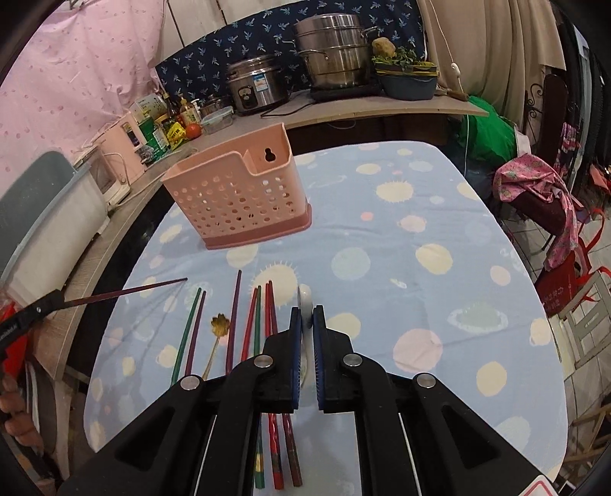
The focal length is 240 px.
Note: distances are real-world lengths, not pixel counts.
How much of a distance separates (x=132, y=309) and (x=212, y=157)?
0.297 m

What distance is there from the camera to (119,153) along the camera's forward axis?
22.48 inches

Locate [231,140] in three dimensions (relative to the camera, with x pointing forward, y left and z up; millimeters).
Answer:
(294, 107, 165)

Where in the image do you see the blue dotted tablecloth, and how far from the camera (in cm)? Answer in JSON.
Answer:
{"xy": [382, 248], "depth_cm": 28.3}

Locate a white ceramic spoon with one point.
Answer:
(304, 302)

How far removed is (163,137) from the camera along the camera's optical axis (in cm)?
80.2

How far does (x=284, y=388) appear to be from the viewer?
6.4cm

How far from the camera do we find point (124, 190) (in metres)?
0.558

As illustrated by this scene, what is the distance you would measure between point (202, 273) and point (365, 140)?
725 mm

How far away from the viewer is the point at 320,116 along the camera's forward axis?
2.093 feet

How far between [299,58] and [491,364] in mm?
1355

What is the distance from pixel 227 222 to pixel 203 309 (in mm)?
130

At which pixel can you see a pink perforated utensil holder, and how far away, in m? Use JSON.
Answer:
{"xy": [238, 194], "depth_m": 0.295}

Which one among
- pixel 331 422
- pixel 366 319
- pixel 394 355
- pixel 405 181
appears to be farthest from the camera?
pixel 405 181

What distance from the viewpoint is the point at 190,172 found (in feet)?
0.864

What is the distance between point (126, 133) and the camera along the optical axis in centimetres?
58.0

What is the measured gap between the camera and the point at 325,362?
0.074 m

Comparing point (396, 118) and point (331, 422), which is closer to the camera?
point (331, 422)

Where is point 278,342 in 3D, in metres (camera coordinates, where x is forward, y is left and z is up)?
(0.086, 0.011, -0.033)

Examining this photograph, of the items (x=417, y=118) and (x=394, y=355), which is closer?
(x=394, y=355)

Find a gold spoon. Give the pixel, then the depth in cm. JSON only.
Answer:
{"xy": [218, 331], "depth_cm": 26.2}
